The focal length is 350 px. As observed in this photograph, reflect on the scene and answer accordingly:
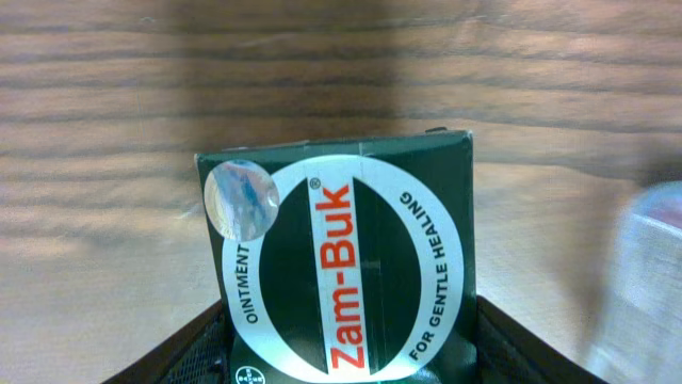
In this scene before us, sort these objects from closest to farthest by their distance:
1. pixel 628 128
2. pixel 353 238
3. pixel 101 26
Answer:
pixel 353 238
pixel 101 26
pixel 628 128

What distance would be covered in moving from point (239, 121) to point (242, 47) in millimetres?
25

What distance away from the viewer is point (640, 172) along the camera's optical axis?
0.472ft

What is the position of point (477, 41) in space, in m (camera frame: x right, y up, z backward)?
(0.049, 0.055, -0.124)

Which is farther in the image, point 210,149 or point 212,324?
point 210,149

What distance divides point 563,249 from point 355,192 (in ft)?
0.413

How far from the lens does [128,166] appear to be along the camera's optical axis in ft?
0.424

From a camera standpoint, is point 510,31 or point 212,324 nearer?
point 212,324

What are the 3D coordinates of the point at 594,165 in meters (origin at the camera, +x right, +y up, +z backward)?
(0.104, 0.011, -0.142)

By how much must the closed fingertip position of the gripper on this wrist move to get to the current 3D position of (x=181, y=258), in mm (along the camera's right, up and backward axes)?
(-65, 7, -46)

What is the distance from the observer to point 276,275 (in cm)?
7.6

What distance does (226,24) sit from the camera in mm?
117

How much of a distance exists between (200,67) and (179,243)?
69 millimetres

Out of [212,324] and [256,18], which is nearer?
[212,324]

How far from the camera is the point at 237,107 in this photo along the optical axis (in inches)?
4.94

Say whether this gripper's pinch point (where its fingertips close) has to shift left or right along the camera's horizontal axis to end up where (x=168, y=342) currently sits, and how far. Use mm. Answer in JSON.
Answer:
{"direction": "left", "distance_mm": 34}

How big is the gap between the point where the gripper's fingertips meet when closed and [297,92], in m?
0.078

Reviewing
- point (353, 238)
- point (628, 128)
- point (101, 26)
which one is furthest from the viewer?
point (628, 128)

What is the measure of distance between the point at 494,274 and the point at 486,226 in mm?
24

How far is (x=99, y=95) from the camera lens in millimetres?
121

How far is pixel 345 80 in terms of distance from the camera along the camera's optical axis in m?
0.125

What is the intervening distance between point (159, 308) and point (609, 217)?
198 millimetres

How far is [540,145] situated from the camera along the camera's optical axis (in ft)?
0.451

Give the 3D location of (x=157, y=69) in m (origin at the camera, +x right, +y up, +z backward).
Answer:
(-0.065, 0.043, -0.120)

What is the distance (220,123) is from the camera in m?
0.127

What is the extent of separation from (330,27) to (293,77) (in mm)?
21

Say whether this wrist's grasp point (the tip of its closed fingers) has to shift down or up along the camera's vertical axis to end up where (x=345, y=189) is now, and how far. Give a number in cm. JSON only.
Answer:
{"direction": "up", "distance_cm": 3.4}
